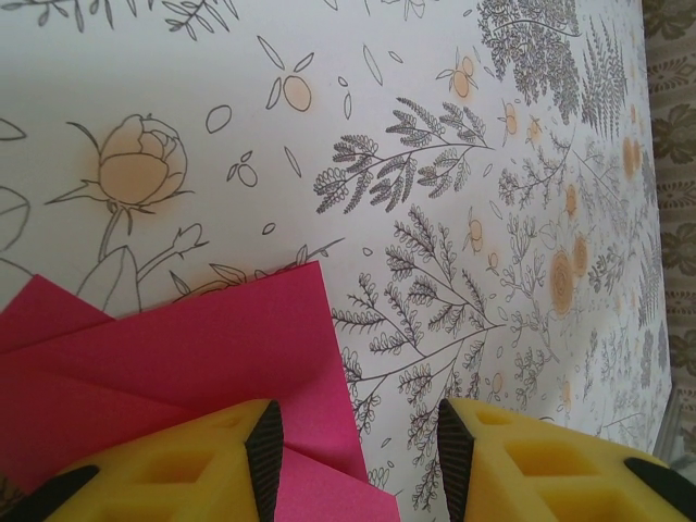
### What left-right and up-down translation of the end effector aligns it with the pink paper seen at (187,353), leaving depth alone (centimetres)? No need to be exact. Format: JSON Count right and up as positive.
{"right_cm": -4, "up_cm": 2}

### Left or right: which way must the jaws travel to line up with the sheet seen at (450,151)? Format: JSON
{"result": "right"}

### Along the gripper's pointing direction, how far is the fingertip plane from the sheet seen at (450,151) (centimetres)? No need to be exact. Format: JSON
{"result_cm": 10}

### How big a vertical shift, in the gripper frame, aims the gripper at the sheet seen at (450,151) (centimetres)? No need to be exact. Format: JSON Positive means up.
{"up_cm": 4}

